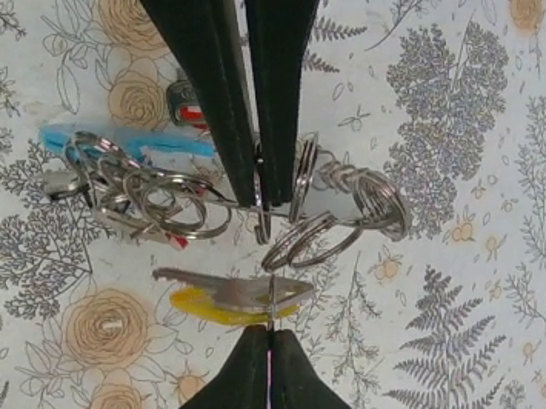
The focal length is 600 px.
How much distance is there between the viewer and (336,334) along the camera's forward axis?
33.7cm

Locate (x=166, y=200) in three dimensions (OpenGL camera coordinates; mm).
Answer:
(-49, 1, -282)

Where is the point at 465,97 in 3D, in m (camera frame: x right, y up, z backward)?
(0.113, 0.062, -0.362)

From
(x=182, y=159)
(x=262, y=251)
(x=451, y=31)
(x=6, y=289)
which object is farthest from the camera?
(x=451, y=31)

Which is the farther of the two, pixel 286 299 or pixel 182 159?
pixel 182 159

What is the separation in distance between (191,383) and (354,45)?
0.195 m

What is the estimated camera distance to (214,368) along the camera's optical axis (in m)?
0.306

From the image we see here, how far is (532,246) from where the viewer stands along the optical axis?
0.400 meters

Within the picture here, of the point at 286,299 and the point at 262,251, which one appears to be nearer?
the point at 286,299

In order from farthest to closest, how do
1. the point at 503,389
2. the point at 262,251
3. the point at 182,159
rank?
the point at 503,389, the point at 262,251, the point at 182,159

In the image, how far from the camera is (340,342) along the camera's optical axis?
1.111 ft

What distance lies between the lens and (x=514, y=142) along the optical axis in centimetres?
38.3

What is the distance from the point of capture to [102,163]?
253 millimetres

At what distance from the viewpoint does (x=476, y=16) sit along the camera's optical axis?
14.14 inches

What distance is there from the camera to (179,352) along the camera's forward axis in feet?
0.972

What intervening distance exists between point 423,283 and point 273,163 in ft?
0.837

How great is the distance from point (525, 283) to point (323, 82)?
20.1 cm

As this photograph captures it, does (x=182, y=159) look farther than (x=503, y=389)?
No

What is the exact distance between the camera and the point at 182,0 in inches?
3.95

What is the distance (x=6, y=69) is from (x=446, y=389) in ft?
1.014

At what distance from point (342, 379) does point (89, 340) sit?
0.147 m

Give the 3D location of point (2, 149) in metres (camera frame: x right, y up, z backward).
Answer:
(-0.113, 0.023, -0.254)

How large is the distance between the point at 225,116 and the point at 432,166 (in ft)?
0.847
